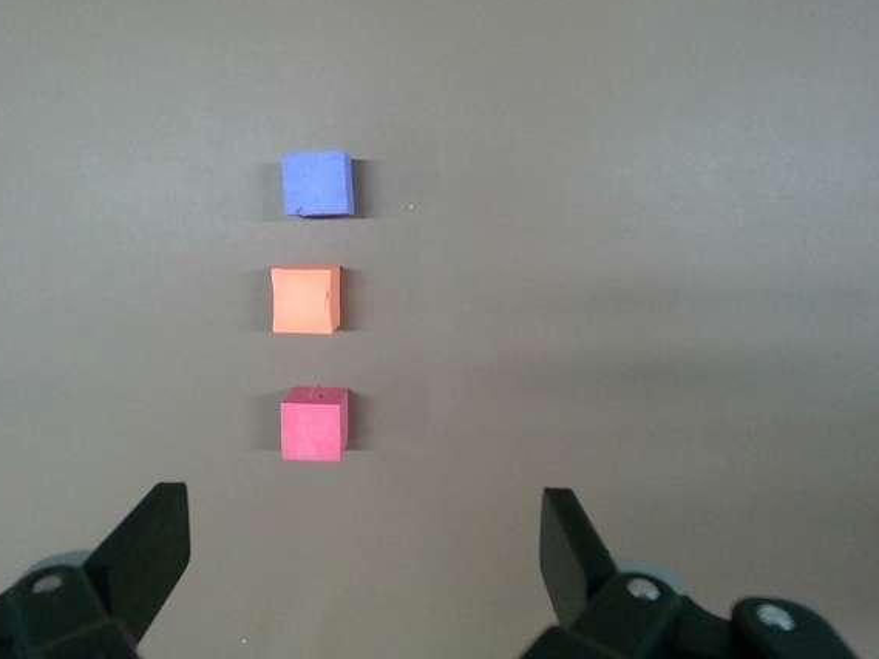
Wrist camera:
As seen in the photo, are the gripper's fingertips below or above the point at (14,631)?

Above

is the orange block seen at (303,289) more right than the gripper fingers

No

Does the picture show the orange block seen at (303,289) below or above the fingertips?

Above

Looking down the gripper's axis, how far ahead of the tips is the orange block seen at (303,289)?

Around 41.9 cm

